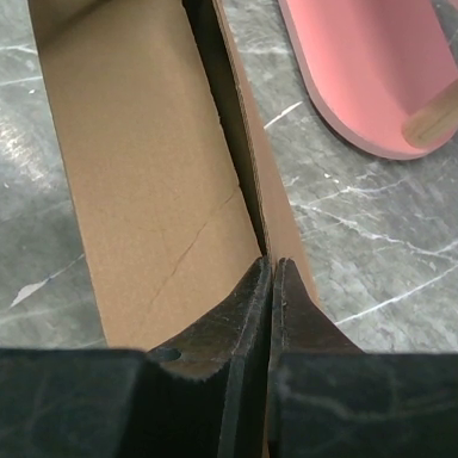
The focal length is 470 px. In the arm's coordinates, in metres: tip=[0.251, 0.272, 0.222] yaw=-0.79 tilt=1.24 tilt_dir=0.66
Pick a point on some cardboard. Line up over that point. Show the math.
Cardboard: at (179, 196)
Going straight down, the gripper lands at: (183, 331)
Gap right in the picture: about -0.029 m
Gap up in the picture: about 0.032 m
Picture right, in the arm's axes = (cos(yaw), sin(yaw)) = (cos(-0.79), sin(-0.79)) = (0.704, -0.710)
Picture up, in the arm's axes = (-sin(yaw), cos(yaw)) = (0.710, 0.704)
Move = gap right * picture right + gap up * picture up = -0.029 * (0.704, -0.710) + 0.032 * (0.710, 0.704) = (0.002, 0.043) m
Target = tip + move = (0.251, 0.272) + (0.002, 0.043) = (0.253, 0.315) m
Length of the move = sqrt(0.002^2 + 0.043^2) = 0.043 m
Lined up already (within 0.02 m)? 0.043 >= 0.02, so no
